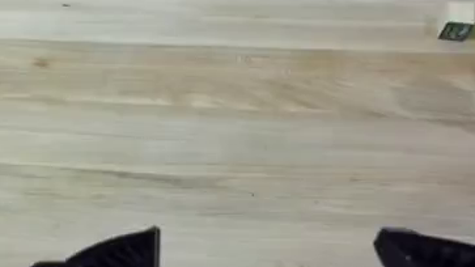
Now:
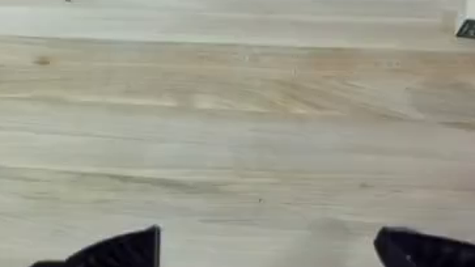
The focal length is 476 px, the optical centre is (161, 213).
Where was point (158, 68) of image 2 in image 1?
[154, 69]
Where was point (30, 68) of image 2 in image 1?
[30, 70]
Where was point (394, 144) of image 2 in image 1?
[381, 140]
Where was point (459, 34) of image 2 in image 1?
[442, 36]
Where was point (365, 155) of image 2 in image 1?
[354, 150]
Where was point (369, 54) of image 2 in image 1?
[357, 55]
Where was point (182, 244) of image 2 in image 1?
[178, 236]
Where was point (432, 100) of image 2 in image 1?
[417, 98]
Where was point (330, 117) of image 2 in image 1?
[320, 115]
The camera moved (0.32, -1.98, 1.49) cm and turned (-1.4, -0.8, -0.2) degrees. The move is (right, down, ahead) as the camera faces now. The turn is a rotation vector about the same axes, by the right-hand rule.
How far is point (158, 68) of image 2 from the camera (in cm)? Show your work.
Match in image 1: (154, 69)
Lens distortion: small
Corrected for the turn = (154, 69) rotated by (1.4, 0.8, 0.2) degrees = (161, 56)
Shift in y = 56 - 68 = -12 px
Pixels from centre = 56 - 213 = -157 px
Depth = (focal length * move down - pixels from centre * move ahead) / shift = (476 * (-1.98) - (-157) * 1.49) / (-12) = (-942.48 - (-233.93)) / (-12) = -708.55 / (-12) = 59.0 cm
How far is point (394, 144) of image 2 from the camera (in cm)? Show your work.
Match in image 1: (381, 140)
Lens distortion: small
Corrected for the turn = (381, 140) rotated by (1.4, 0.8, 0.2) degrees = (390, 128)
Shift in y = 128 - 144 = -16 px
Pixels from centre = 128 - 213 = -85 px
Depth = (focal length * move down - pixels from centre * move ahead) / shift = (476 * (-1.98) - (-85) * 1.49) / (-16) = (-942.48 - (-126.65)) / (-16) = -815.83 / (-16) = 51.0 cm
